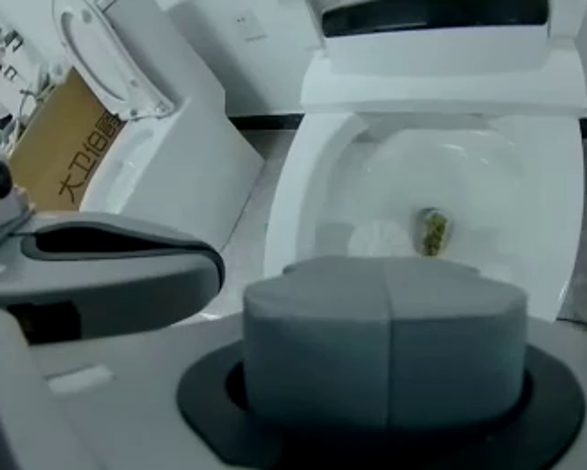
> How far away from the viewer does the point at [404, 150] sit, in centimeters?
42.7
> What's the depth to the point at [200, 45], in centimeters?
74.8
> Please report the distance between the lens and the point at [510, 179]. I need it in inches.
11.8
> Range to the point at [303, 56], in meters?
0.631
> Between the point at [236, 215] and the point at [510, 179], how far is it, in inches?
33.8
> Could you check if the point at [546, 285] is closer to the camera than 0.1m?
No
